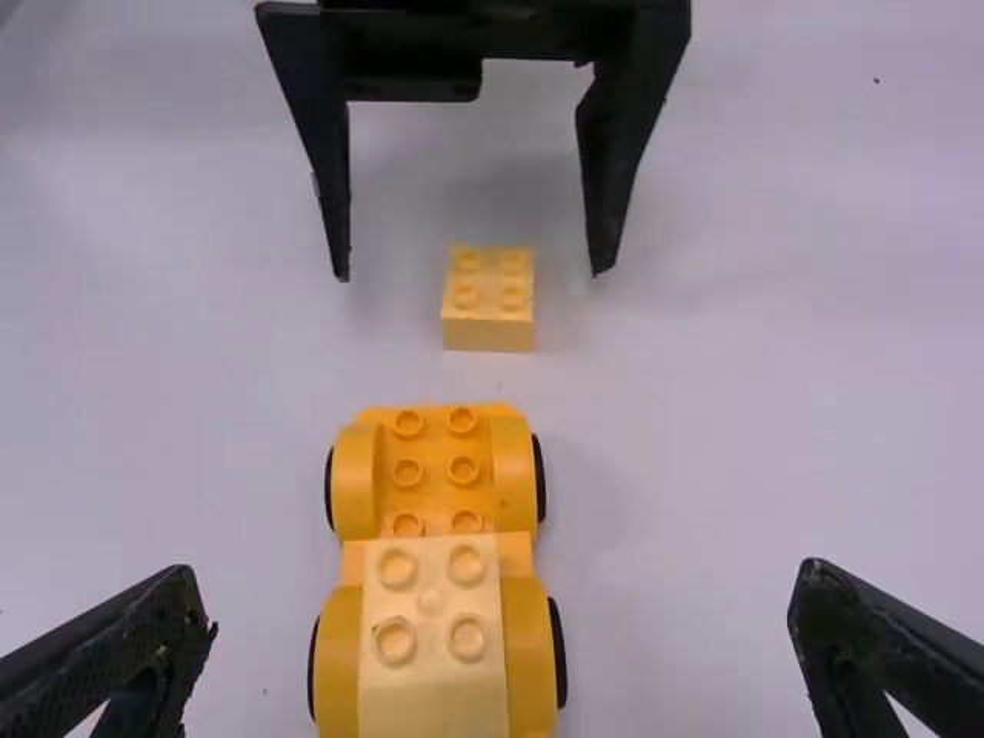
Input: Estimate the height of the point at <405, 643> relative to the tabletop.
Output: It's 41 millimetres up.
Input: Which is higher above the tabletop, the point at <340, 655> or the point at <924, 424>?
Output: It's the point at <340, 655>.
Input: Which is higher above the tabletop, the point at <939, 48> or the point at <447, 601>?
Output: The point at <447, 601> is higher.
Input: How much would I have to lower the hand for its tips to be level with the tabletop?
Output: I'd estimate 82 millimetres.
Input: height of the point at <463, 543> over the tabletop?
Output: Its height is 43 millimetres.
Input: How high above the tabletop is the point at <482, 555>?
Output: Its height is 43 millimetres.
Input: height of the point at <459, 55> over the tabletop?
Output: Its height is 67 millimetres.
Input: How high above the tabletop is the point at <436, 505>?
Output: Its height is 22 millimetres.
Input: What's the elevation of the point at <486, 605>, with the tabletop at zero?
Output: It's 40 millimetres up.
